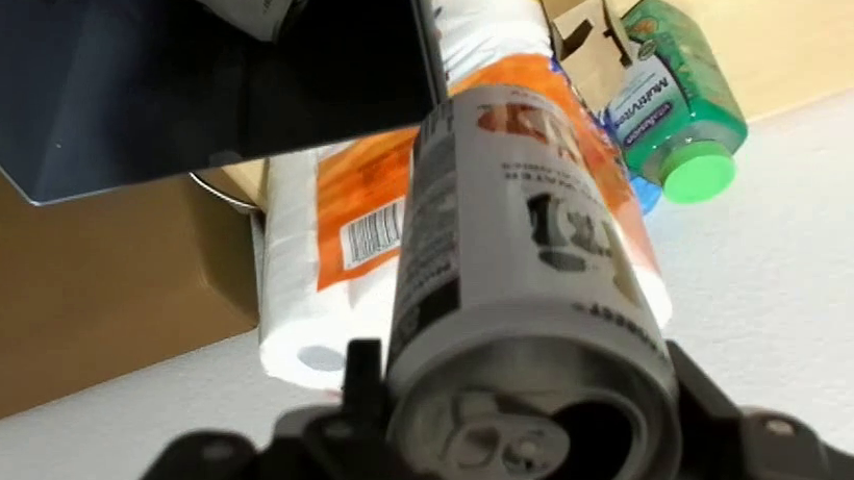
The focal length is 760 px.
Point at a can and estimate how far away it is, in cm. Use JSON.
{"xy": [531, 380], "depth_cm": 13.4}
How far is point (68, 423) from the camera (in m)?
1.13
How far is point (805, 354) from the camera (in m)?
0.74
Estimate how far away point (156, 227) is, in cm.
96.7
